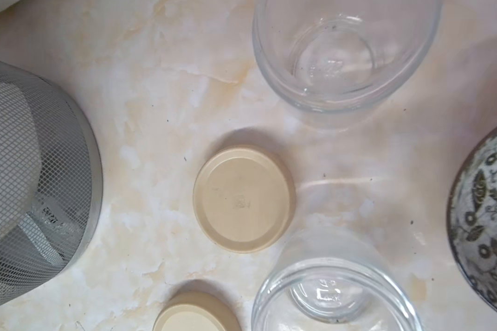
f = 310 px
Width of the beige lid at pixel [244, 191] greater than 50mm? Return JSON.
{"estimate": true}
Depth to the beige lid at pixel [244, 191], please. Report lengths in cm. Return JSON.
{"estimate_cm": 25.1}
